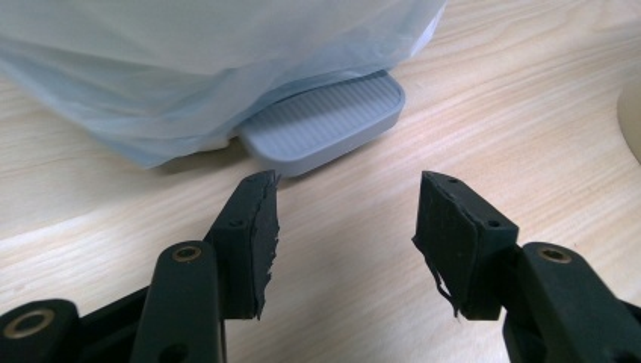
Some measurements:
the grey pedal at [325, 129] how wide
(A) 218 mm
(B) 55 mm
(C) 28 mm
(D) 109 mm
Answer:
C
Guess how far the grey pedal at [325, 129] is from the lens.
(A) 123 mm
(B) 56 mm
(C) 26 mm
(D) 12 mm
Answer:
A
